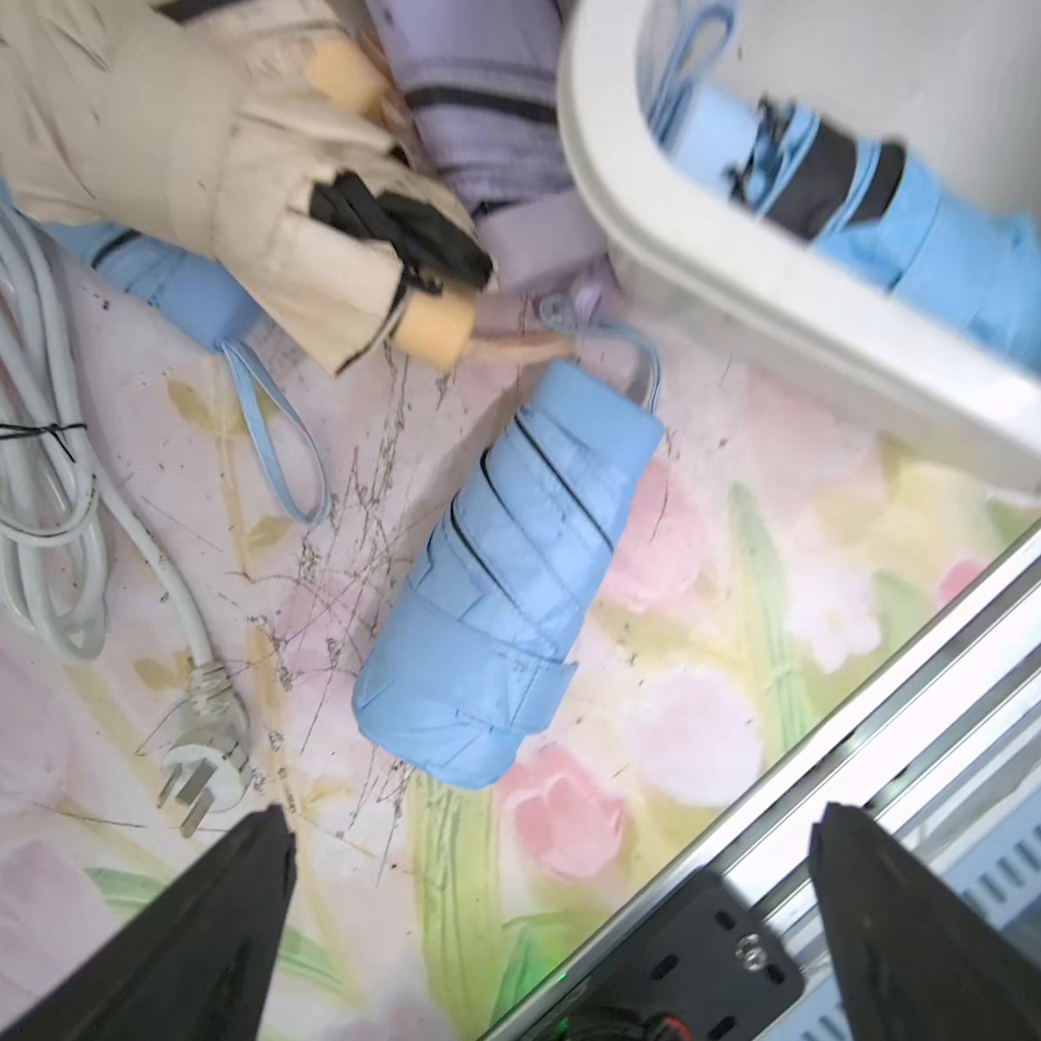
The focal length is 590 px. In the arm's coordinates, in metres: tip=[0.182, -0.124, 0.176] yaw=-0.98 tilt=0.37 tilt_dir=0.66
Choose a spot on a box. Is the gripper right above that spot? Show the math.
Box: pixel (769, 301)
Where the gripper would land: (562, 612)
Offset right in the picture ≈ 0.040 m
Offset up in the picture ≈ 0.085 m
Picture right, in the arm's axes = (cos(yaw), sin(yaw)) = (cos(-0.98), sin(-0.98)) = (0.557, -0.830)
Picture up, in the arm's axes = (-sin(yaw), cos(yaw)) = (0.830, 0.557)
Move = offset right · picture right + offset up · picture up = 0.040 · (0.557, -0.830) + 0.085 · (0.830, 0.557) = (0.093, 0.014) m
New position = tip + move = (0.182, -0.124) + (0.093, 0.014) = (0.275, -0.110) m
Length of the move = √(0.093² + 0.014²) = 0.094 m
Lined up (within 0.02 m)? 0.094 ≥ 0.02, so no
